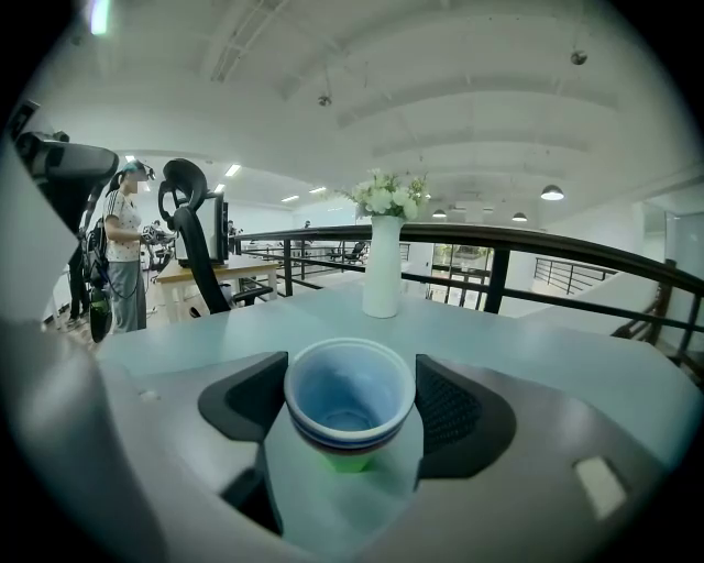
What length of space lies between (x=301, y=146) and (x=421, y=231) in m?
3.615

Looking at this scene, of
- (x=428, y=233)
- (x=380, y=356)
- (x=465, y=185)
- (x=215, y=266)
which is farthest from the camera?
(x=465, y=185)

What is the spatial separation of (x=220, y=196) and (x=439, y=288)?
24.376 ft

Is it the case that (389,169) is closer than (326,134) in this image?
No

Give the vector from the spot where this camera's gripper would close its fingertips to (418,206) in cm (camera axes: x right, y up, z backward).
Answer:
(15.0, 20.6, -23.5)

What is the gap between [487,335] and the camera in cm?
30.1

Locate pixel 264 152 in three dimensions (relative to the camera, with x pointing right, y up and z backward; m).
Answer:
(-1.698, 2.320, -2.498)

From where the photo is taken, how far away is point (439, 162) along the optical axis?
12.075 ft

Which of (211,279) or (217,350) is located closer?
(217,350)

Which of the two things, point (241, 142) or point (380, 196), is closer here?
point (380, 196)

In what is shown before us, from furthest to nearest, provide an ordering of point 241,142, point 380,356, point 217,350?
point 241,142
point 217,350
point 380,356

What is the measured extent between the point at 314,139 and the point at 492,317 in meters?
4.133

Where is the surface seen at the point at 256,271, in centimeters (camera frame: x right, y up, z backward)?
(-68.2, 2.6, -106.7)

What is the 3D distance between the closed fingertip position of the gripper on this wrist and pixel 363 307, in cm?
31.6

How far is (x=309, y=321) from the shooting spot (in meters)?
0.365

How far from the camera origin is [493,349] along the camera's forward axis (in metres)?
0.254

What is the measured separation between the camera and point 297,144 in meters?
2.796

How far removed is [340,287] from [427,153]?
4627 mm

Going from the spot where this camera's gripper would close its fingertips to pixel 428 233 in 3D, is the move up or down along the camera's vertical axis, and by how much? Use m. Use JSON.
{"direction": "up", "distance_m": 0.224}

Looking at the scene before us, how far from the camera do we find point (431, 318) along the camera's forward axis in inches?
15.71

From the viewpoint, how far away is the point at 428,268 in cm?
703.3

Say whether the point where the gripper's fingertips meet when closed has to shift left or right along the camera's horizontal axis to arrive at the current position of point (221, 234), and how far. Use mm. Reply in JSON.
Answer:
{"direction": "left", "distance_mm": 823}

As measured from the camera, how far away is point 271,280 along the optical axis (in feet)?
3.821

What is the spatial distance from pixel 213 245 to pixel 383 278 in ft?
3.496

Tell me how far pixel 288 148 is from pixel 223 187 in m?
3.569

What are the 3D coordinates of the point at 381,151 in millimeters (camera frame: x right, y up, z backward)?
(695, 3207, -3704)

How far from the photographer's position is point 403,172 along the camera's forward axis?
4.482 meters
